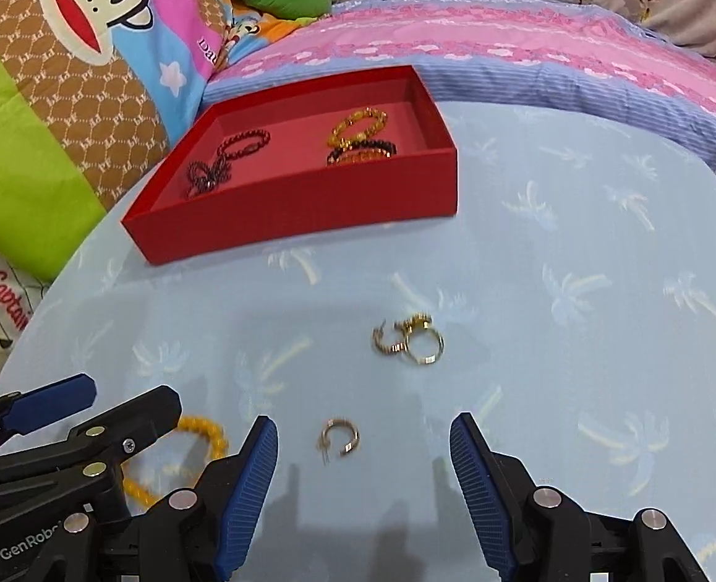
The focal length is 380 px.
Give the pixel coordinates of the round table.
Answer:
[609, 347]

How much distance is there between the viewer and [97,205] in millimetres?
368

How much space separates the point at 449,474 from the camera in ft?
0.474

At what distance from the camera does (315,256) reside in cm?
24.7

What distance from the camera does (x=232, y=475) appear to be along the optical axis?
8.1 centimetres

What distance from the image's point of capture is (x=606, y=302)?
0.607ft

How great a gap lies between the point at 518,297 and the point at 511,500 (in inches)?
5.84

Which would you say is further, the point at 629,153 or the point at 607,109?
the point at 607,109

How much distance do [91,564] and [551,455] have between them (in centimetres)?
16.6

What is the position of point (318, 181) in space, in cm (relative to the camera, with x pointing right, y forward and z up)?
(-2.5, 23.0, 6.8)

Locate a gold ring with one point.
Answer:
(337, 440)

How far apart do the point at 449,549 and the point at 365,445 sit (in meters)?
0.060

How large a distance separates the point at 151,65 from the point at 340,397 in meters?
0.511

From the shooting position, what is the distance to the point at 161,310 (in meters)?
0.243

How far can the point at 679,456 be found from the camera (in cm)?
12.0

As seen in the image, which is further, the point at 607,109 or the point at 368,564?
the point at 607,109

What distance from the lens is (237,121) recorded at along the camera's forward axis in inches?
16.64

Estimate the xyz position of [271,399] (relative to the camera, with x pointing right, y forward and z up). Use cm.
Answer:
(-4.4, 18.4, -5.4)

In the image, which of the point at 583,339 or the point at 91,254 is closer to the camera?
the point at 583,339
